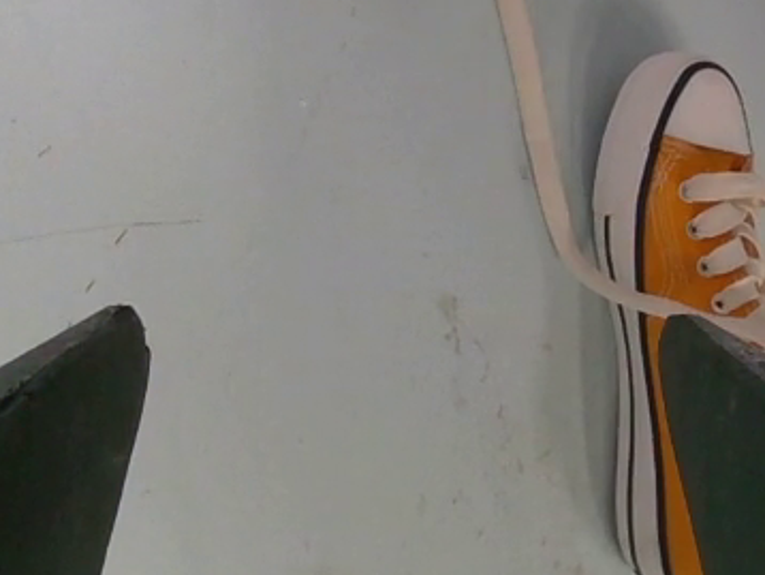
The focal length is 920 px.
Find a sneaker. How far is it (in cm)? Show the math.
Position in the image: (682, 191)
Edge pixels: (573, 272), (754, 229)
Size in the image = sqrt((754 - 573)^2 + (272 - 229)^2) = 186 px
True size: about 8.2 cm
Distance from the camera = focal length * true size / size in the image = 920 * 8.2 / 186 = 40.6 cm
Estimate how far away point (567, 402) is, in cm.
41.6
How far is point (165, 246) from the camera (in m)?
0.324
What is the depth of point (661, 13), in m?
0.464
